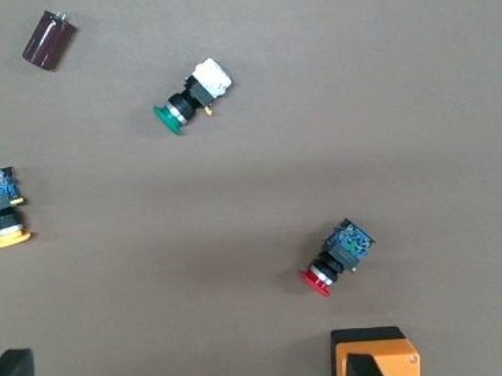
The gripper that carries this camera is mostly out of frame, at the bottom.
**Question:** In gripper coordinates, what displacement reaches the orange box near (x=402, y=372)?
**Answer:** 7.4 inches to the right / 7.1 inches down / 13.4 inches forward.

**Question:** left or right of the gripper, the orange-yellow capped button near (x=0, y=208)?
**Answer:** Left.

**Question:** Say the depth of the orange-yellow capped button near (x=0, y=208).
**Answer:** 20.8 inches.

